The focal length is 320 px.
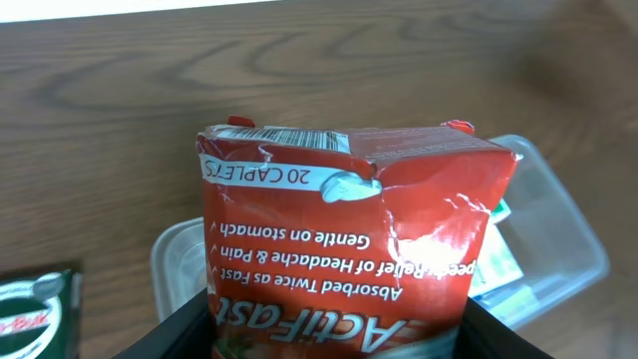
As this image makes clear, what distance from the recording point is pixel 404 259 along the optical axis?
0.214 feet

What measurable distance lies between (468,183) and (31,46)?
43.9 centimetres

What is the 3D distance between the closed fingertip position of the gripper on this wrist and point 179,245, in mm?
124

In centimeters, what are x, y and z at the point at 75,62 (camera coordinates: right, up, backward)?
(-25.5, 12.2, -33.1)

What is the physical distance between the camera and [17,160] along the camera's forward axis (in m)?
0.277

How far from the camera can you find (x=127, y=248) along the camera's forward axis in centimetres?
26.7

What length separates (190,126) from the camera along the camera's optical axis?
1.082 ft

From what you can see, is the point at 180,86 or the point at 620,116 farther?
the point at 620,116

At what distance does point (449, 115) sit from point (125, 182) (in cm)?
37.9

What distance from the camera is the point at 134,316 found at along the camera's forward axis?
248 millimetres

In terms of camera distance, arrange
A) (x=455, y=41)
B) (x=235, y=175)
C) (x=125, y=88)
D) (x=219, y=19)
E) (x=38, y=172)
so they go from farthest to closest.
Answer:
(x=455, y=41) > (x=219, y=19) > (x=125, y=88) > (x=38, y=172) > (x=235, y=175)

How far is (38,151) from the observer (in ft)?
0.933

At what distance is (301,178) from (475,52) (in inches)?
20.99

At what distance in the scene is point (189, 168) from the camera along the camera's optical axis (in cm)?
31.0

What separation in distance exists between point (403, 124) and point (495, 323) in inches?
13.88

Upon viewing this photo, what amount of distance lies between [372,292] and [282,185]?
0.093ft

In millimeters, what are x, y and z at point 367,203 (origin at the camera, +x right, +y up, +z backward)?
(9, -5, -64)

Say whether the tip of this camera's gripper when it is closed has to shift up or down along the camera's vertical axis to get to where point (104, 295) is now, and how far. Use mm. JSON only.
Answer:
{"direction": "down", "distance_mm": 56}

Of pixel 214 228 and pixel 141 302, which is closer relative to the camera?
pixel 214 228

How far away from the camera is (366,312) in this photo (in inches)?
2.62

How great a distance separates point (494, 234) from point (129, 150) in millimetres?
362

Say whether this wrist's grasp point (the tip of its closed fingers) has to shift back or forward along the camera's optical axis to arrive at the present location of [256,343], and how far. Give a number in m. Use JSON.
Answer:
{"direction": "back", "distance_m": 0.027}

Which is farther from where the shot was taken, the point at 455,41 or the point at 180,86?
the point at 455,41

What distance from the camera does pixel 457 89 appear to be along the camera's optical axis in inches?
17.70

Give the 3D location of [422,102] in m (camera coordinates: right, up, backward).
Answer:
(0.131, 0.102, -0.422)

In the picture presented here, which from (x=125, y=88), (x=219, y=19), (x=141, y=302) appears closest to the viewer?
(x=141, y=302)

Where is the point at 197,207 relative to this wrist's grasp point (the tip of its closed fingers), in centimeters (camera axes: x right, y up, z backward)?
(-11.3, 0.8, -20.1)
